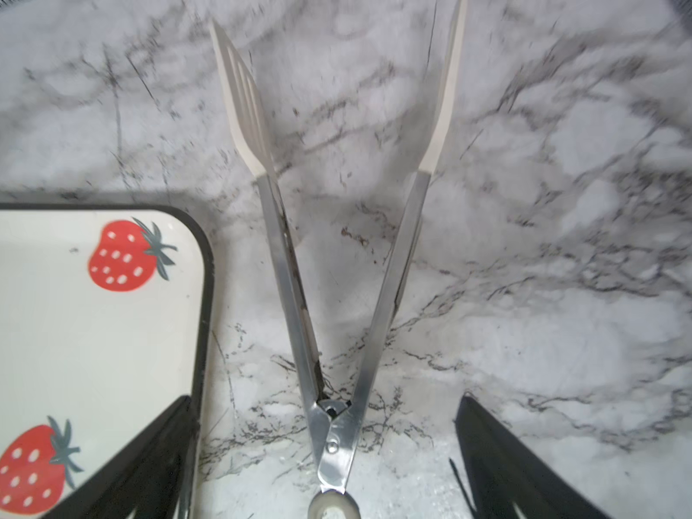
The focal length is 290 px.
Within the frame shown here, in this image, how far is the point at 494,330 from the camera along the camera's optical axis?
173mm

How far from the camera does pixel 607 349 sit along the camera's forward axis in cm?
16.8

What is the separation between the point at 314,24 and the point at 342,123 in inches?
3.17

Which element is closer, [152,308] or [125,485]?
[125,485]

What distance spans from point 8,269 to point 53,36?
189 mm

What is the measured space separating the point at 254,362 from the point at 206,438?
0.050 meters

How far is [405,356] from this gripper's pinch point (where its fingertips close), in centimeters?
8.8

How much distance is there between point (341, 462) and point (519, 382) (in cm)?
10.6

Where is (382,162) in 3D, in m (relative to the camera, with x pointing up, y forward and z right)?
(0.060, 0.192, 0.023)

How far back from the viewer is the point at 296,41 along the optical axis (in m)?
0.210

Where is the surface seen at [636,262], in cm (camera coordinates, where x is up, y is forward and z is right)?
(-0.1, 17.3, 16.2)

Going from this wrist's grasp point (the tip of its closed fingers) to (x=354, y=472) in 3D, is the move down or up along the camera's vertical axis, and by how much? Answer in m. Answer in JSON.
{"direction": "down", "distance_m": 0.064}

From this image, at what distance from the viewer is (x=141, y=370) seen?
0.587ft

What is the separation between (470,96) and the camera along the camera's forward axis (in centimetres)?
19.4

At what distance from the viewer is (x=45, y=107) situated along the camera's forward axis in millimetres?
217

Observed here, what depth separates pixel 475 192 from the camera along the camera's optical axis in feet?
0.607

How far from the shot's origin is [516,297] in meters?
0.175

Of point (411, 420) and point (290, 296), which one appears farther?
point (411, 420)

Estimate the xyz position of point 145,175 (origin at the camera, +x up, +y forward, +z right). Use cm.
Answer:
(5.8, 20.2, -14.7)

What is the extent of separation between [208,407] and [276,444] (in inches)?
1.84

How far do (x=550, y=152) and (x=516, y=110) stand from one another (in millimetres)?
33

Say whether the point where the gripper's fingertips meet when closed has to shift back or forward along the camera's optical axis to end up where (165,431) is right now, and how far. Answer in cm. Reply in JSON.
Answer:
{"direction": "back", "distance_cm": 2.2}

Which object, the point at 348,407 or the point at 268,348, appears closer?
the point at 348,407

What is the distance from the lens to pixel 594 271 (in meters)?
0.174

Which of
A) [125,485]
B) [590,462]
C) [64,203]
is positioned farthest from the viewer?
[64,203]

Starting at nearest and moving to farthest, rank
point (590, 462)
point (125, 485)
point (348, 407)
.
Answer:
point (125, 485) < point (348, 407) < point (590, 462)

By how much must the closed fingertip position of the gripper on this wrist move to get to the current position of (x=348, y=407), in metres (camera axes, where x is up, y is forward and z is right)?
(-0.015, 0.038, 0.008)
